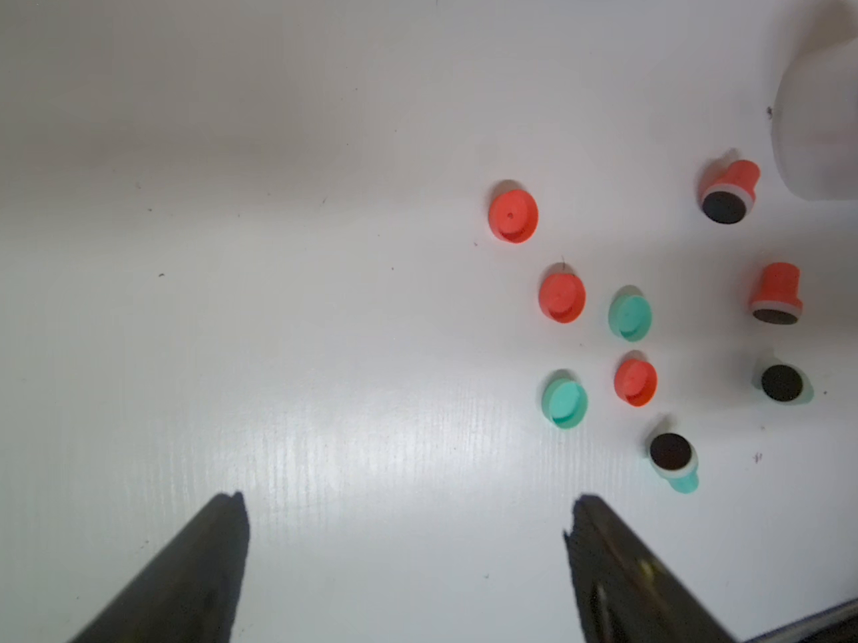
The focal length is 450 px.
Input: I'd like the distance from the camera to the red cap near column 514, row 212.
Output: 23.9 centimeters
Input: Can you estimate how wide the red cap near column 514, row 212 actually is?
Output: 2.7 centimeters
